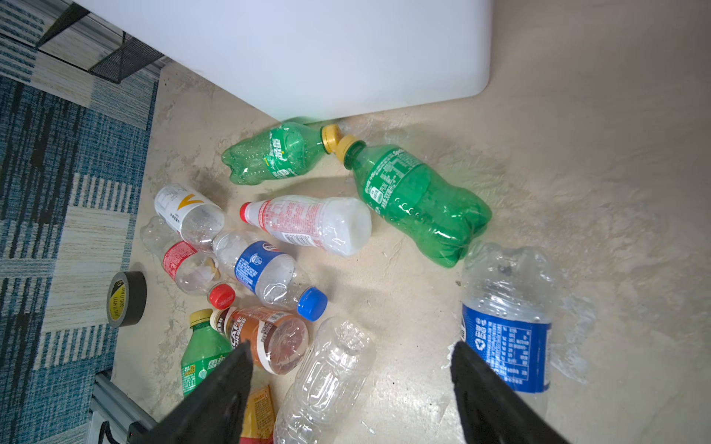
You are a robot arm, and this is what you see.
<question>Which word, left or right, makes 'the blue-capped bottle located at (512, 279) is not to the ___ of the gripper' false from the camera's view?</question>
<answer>right</answer>
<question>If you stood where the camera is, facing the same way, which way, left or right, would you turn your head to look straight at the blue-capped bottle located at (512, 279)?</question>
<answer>right</answer>
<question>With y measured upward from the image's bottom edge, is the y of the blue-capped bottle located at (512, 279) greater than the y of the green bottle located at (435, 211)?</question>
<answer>no</answer>
